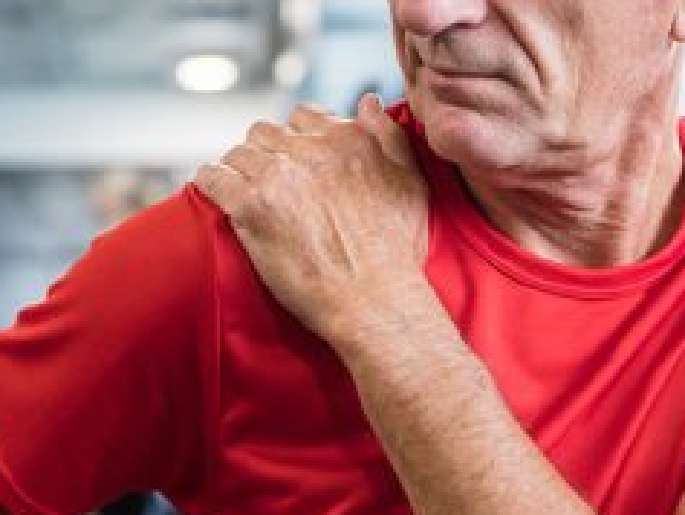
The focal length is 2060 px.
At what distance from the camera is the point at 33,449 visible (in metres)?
1.10

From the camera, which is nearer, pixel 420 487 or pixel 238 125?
pixel 420 487

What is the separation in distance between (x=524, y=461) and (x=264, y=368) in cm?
18

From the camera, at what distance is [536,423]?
106cm

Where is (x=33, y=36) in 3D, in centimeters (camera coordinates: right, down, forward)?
(-225, -161, 1490)

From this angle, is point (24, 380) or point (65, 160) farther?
point (65, 160)

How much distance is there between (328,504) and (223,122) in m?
17.1

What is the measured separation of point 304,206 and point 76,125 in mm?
16849

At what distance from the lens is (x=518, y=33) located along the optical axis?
103 cm

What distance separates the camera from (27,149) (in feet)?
57.8

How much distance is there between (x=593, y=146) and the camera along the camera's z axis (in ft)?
3.53

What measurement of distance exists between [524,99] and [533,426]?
0.54 ft

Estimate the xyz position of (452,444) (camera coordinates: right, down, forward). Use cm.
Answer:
(5, 9, 95)

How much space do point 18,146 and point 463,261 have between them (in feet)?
55.1

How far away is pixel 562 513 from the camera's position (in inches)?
36.7

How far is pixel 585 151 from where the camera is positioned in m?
1.08

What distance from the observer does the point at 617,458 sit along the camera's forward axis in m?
1.06

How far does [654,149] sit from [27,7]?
12857 millimetres

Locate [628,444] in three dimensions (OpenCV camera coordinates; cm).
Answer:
(15, 10, 106)

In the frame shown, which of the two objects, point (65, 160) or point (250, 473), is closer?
point (250, 473)

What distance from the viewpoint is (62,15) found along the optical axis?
14118mm
